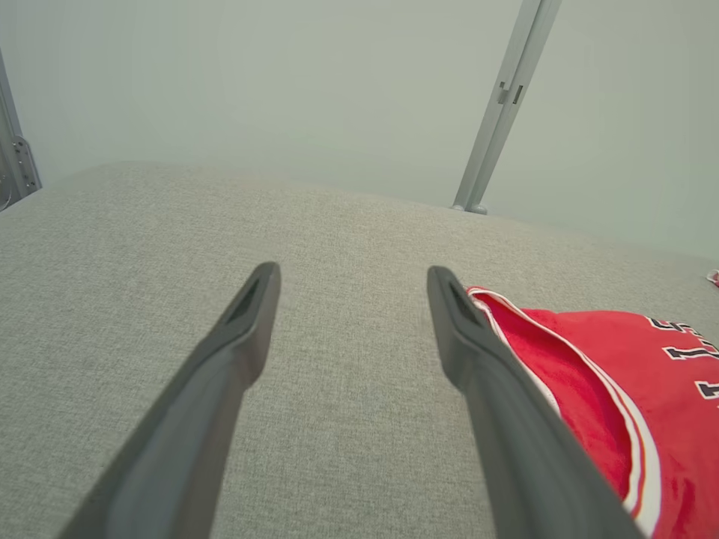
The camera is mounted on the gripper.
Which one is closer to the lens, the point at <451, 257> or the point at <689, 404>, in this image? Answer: point at <689, 404>
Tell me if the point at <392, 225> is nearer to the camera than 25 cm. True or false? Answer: False
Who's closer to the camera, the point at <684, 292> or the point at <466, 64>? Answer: point at <684, 292>
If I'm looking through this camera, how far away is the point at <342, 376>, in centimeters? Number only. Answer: 23.5
